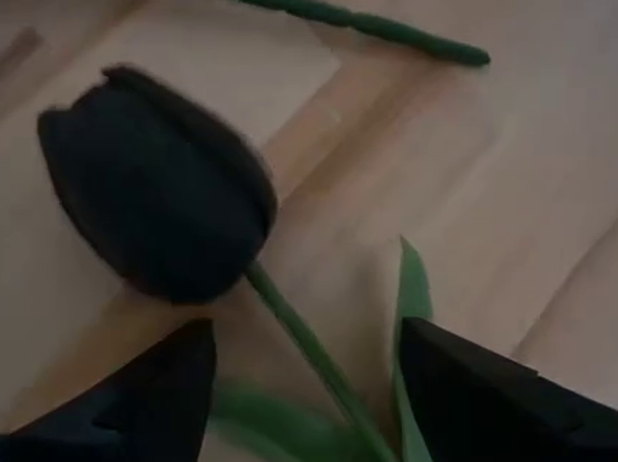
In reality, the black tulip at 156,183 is 4.2 cm wide.
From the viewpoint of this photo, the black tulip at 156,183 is 8.2 cm away.
